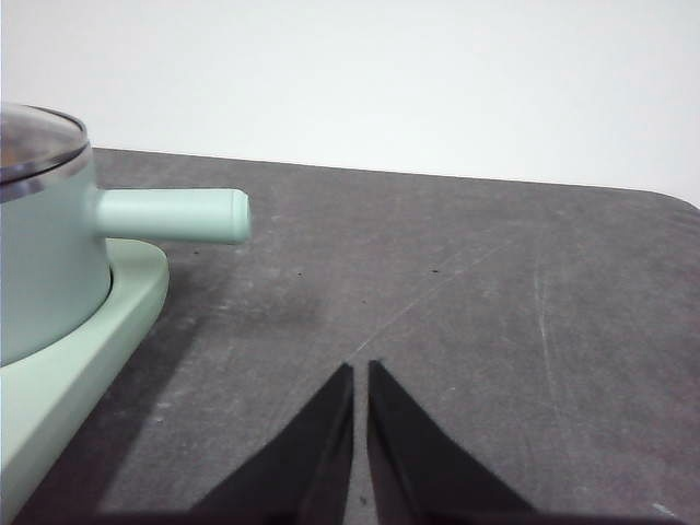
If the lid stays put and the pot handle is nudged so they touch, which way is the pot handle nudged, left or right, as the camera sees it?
left
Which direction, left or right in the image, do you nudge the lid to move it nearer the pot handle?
right
